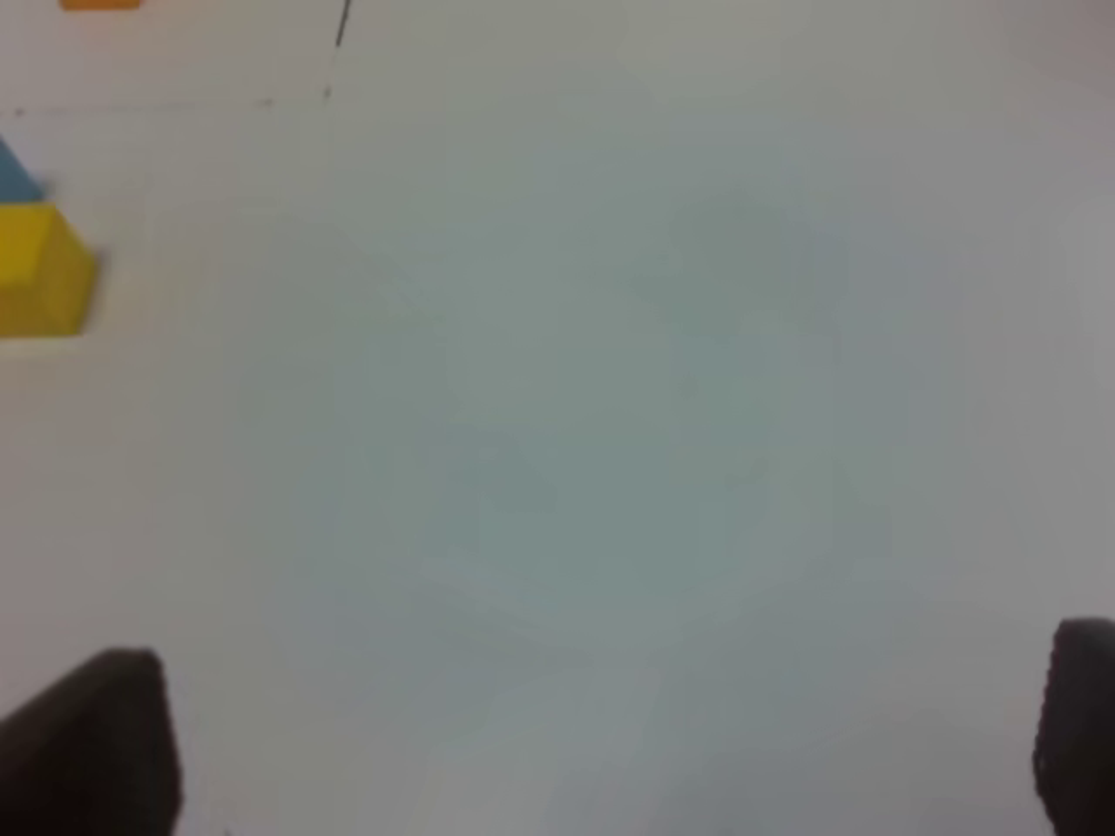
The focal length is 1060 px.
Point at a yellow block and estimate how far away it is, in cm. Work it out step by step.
Position in the image: (47, 270)
Opposite edges: (47, 204), (47, 335)
Apparent span = 335 − 204 = 131 px
True span ≈ 4.8 cm
Distance = focal length × true span / apparent span = 1060 × 4.8 / 131 = 38.8 cm
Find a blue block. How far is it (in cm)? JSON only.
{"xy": [18, 187], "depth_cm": 41.1}
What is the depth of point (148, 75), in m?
0.476
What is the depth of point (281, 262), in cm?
42.3
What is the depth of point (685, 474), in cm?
37.3
